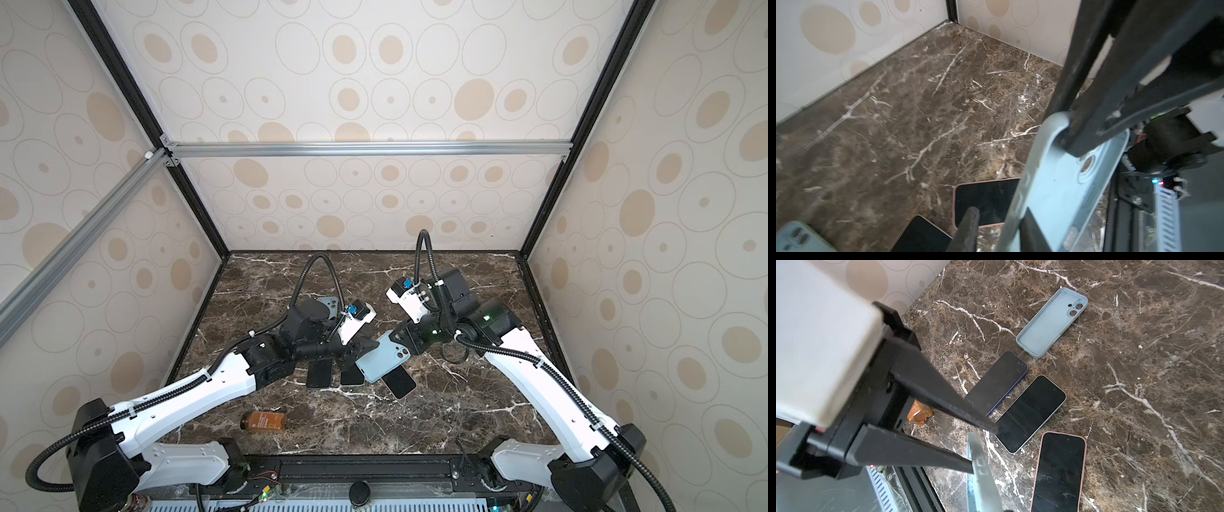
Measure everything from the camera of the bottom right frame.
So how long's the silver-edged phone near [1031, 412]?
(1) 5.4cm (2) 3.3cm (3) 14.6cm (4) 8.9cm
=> (3) 14.6cm
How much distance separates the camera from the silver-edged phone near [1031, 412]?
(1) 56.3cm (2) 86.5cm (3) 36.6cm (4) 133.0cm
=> (3) 36.6cm
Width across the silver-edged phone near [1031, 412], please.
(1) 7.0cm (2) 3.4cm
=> (1) 7.0cm
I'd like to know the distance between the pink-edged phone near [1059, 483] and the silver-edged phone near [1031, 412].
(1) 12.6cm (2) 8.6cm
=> (1) 12.6cm
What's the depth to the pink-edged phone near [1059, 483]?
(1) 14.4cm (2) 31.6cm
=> (2) 31.6cm
